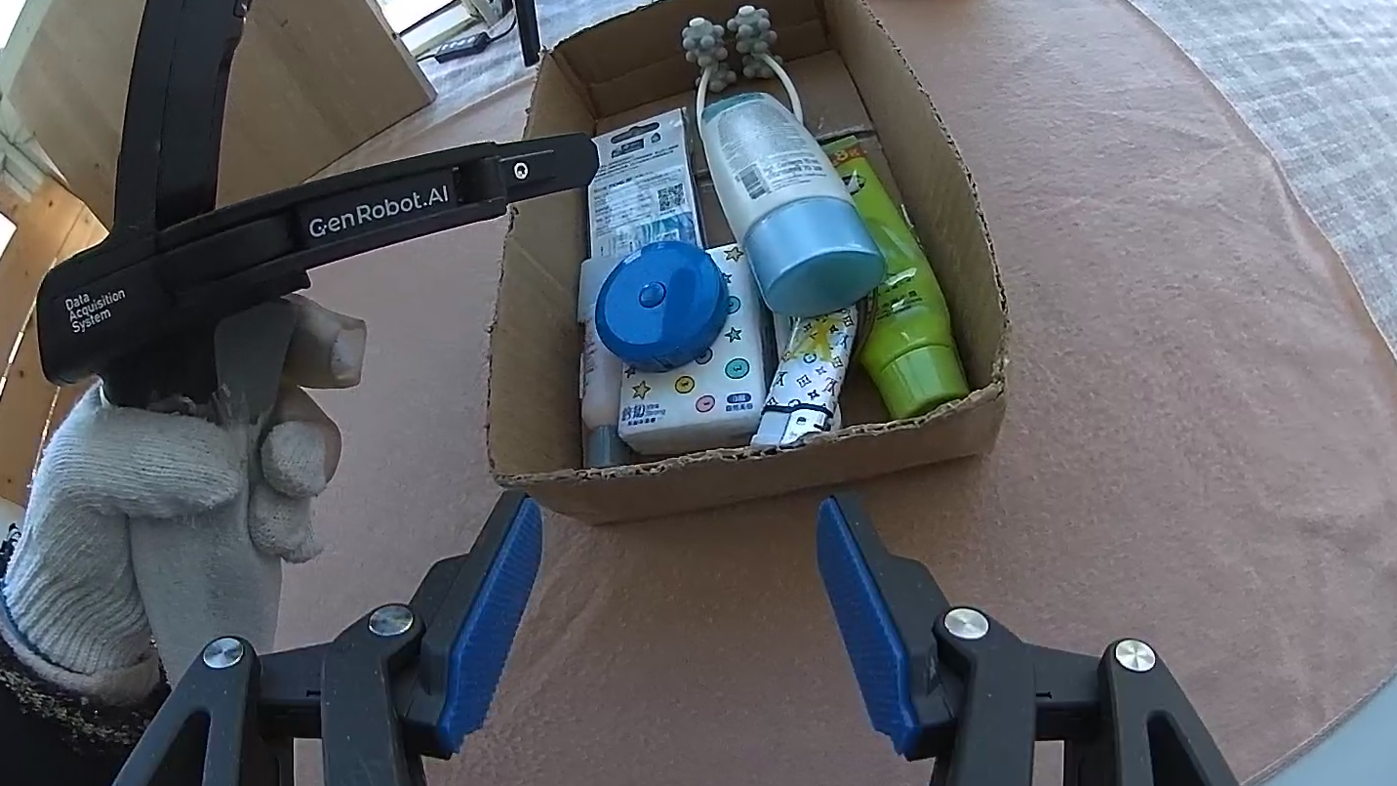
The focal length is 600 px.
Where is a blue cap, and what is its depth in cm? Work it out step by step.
Position in the image: (664, 299)
Edges: (615, 353), (710, 258)
Apparent span = sqrt((710 - 615)**2 + (353 - 258)**2) = 134 px
Actual span ~ 4.8 cm
Distance from the camera = focal length * actual span / apparent span = 600 * 4.8 / 134 = 21.5 cm
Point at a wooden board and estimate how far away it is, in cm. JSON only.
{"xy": [323, 74], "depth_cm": 45.0}
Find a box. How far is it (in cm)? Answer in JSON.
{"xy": [616, 74], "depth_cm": 33.2}
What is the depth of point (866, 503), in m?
0.201
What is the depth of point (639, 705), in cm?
19.3
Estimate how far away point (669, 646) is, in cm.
20.1
